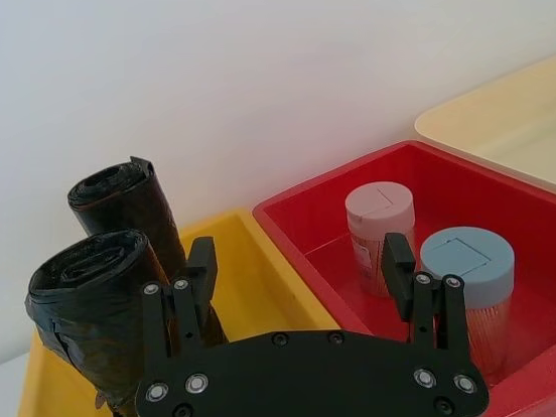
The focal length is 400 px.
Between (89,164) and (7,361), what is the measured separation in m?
0.211

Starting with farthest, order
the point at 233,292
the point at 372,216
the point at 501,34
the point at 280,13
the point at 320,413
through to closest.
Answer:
the point at 501,34, the point at 233,292, the point at 280,13, the point at 372,216, the point at 320,413

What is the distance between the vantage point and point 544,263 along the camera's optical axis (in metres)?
0.297

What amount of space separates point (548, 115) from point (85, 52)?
0.543m

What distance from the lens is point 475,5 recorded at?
0.411 meters

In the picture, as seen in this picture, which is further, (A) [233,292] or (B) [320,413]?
(A) [233,292]

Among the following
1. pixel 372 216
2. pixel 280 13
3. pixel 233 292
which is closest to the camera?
pixel 372 216

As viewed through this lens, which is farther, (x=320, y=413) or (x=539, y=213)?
(x=539, y=213)

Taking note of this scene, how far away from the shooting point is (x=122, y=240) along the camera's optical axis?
0.172m

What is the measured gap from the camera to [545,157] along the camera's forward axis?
43.9cm

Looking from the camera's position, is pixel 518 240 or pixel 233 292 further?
pixel 233 292

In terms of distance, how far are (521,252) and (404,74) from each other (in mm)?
211

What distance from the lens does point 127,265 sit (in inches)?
6.15

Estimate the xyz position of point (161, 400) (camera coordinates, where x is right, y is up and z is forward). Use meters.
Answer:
(-0.029, -0.049, 0.102)

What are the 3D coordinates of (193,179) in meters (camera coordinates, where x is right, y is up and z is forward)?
(-0.074, 0.026, 0.352)

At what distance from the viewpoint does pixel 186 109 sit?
32.5 cm

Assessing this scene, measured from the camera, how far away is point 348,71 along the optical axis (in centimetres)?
37.9

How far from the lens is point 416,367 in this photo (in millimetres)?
108

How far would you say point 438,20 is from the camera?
0.400 meters

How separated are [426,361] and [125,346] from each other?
0.393 ft

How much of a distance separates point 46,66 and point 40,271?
17.5cm

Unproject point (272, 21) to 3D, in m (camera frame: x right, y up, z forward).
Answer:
(-0.005, 0.156, 0.326)

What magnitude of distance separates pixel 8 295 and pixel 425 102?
0.455 metres
